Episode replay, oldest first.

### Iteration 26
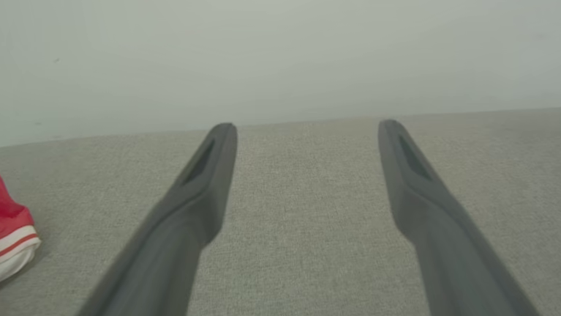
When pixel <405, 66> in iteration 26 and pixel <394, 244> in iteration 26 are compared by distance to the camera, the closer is pixel <394, 244> in iteration 26.

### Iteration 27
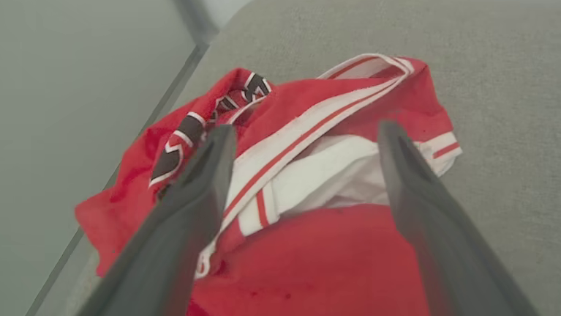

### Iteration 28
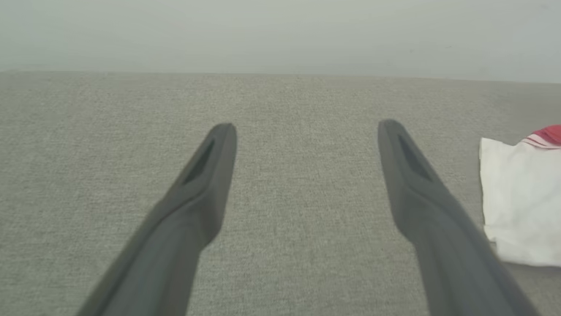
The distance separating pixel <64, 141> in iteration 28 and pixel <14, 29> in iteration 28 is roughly 37.5 cm.
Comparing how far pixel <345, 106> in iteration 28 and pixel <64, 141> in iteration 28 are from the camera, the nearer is pixel <64, 141> in iteration 28.

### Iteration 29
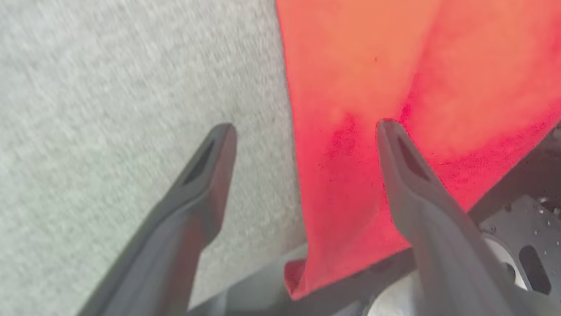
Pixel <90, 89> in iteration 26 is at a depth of 61.8 cm.

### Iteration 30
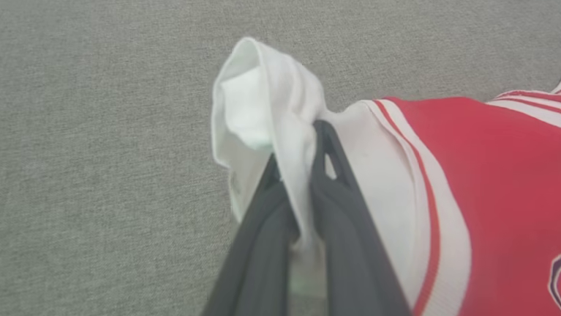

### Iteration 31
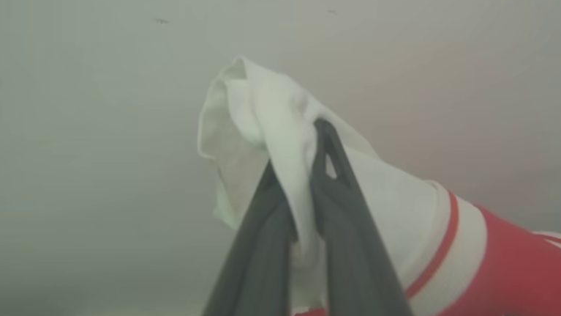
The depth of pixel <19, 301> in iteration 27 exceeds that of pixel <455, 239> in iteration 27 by 49.8 cm.
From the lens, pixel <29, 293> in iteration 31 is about 42.2 cm away.
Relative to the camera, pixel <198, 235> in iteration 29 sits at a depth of 8.4 cm.
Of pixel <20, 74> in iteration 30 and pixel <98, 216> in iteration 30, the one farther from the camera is pixel <20, 74> in iteration 30.
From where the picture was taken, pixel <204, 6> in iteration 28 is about 53.2 cm away.
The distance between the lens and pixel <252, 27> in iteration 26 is 57.1 cm.
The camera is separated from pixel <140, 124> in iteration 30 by 22.5 cm.
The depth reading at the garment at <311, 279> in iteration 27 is 20.4 cm.
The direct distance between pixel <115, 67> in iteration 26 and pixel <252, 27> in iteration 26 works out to 23.2 cm.
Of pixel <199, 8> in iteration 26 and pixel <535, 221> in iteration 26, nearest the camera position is pixel <535, 221> in iteration 26.
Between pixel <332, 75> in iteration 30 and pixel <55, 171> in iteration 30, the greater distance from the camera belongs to pixel <332, 75> in iteration 30.
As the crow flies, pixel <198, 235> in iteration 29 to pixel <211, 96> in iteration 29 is 5.8 cm.
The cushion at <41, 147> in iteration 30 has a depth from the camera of 21.7 cm.
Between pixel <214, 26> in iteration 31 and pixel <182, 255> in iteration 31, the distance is 23.7 cm.
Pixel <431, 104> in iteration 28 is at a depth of 37.4 cm.
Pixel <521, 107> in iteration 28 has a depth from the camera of 38.4 cm.
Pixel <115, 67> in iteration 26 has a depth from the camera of 59.8 cm.
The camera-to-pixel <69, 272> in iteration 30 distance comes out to 18.6 cm.
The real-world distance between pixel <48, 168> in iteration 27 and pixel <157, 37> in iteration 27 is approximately 28.5 cm.
